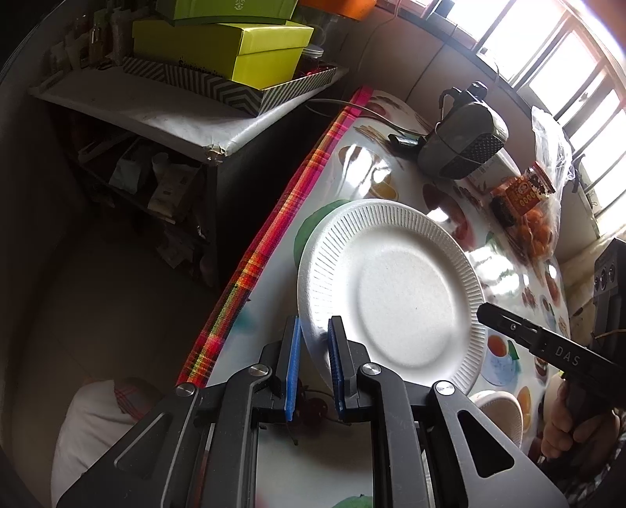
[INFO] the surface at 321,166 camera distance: 21.9 centimetres.
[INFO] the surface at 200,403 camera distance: 6.3 centimetres.
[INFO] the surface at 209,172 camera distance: 25.8 centimetres.
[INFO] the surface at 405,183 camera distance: 25.5 centimetres.
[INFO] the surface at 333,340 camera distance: 9.9 centimetres.
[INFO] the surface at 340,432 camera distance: 12.5 centimetres.
